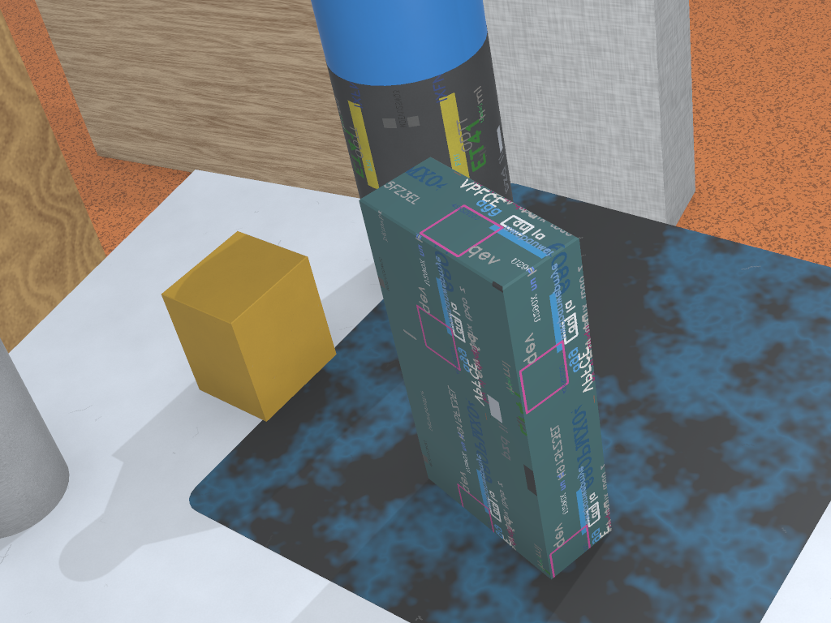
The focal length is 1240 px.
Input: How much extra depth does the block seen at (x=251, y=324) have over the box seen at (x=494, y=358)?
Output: ~15.5 centimeters
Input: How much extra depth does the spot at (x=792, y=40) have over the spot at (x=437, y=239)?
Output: ~208.5 centimeters
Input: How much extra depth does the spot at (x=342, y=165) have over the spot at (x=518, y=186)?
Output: ~154.2 centimeters
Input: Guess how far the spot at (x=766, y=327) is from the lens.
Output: ~67.4 centimeters
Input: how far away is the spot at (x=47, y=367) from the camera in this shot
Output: ~75.6 centimeters
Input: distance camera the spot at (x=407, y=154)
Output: ~65.8 centimeters
